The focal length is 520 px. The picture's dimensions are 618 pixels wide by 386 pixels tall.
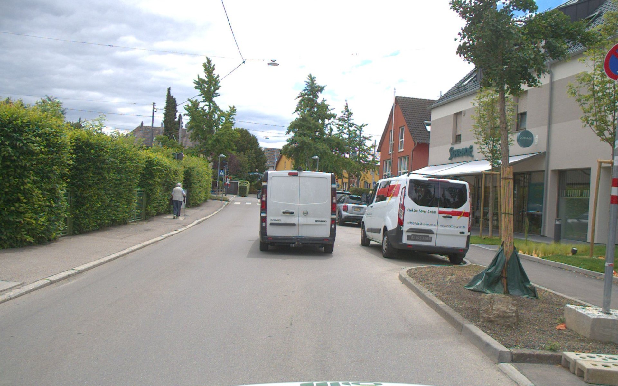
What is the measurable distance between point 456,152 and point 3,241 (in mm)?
24153

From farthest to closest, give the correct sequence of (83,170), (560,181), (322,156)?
(322,156) > (560,181) > (83,170)

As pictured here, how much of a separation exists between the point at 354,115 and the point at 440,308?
58339 mm

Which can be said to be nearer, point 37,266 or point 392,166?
point 37,266

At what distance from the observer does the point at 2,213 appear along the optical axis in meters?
10.1

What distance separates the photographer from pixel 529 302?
7141 mm

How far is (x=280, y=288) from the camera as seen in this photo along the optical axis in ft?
25.8

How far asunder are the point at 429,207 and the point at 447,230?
2.13 ft

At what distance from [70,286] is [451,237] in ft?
26.3

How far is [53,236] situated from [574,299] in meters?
10.6

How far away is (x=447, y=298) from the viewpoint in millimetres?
7079

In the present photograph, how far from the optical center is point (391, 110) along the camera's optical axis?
1919 inches

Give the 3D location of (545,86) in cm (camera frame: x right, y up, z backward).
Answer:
(383, 163, -861)

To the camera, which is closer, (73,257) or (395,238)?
(73,257)

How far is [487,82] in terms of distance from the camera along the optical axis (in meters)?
8.45

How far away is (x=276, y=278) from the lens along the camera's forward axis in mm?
8732

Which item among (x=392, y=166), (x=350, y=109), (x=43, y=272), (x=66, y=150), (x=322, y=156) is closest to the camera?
(x=43, y=272)

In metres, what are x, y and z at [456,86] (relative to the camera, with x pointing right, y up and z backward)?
(9.23, 6.38, -33.58)

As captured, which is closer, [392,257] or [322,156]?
[392,257]

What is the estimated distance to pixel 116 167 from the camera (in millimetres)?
15471

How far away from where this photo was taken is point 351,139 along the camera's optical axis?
65969mm

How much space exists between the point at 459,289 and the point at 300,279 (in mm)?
2624

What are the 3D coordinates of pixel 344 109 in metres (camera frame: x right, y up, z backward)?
(3.71, 9.45, -63.70)
